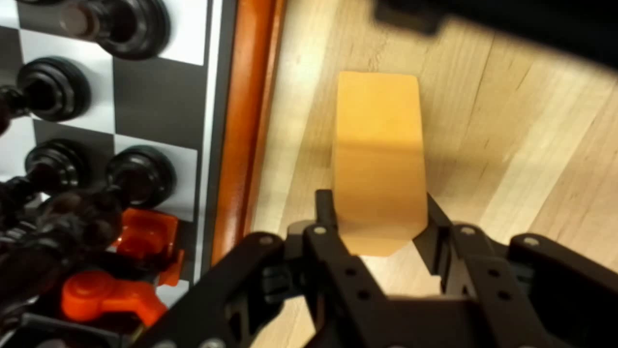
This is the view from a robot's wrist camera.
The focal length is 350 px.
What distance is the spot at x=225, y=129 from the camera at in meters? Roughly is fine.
0.17 m
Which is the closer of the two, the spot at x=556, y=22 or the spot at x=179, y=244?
The spot at x=556, y=22
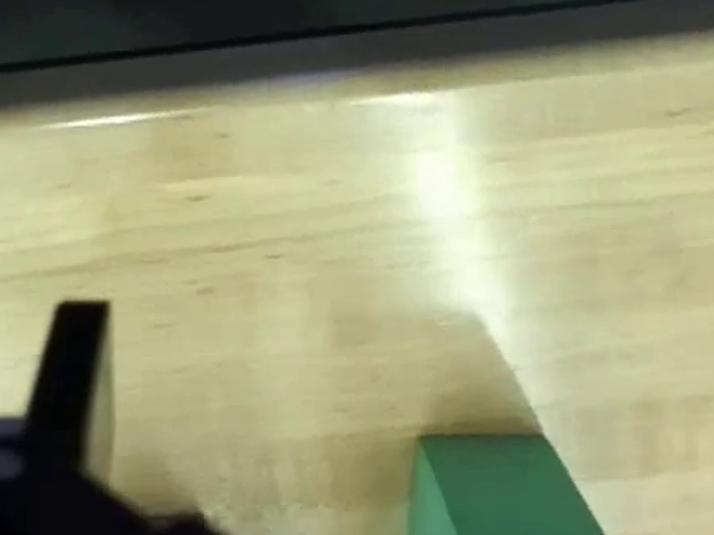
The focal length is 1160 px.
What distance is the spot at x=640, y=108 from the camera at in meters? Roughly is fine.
0.29 m
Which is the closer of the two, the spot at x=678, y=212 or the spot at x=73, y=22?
The spot at x=678, y=212
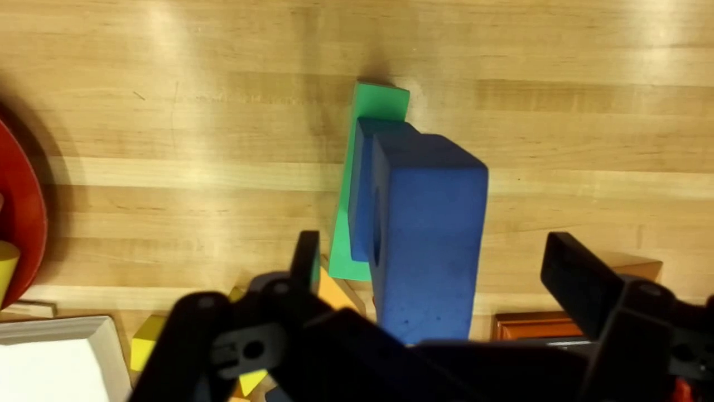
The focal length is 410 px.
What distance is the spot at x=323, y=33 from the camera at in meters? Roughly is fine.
0.34 m
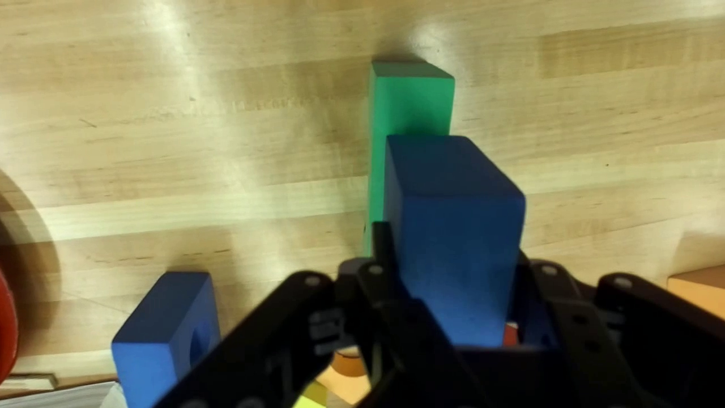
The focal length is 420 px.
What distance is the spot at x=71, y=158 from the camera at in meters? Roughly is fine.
0.28 m
